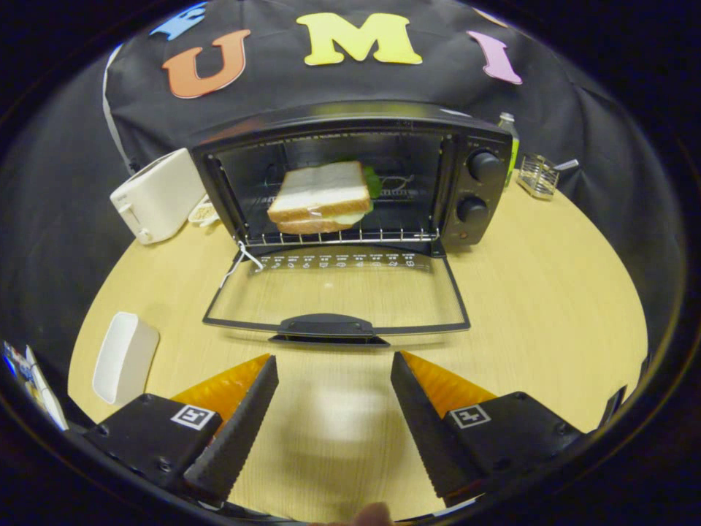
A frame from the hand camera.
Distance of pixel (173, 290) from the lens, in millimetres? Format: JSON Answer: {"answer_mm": 289}
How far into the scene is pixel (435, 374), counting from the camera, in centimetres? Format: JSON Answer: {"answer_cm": 11.0}
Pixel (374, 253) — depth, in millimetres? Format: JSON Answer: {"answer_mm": 313}
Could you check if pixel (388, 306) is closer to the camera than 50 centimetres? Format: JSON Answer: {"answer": true}
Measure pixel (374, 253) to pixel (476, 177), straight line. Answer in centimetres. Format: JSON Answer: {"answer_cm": 17.3}
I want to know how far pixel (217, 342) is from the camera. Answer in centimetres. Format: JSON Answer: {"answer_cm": 22.6}
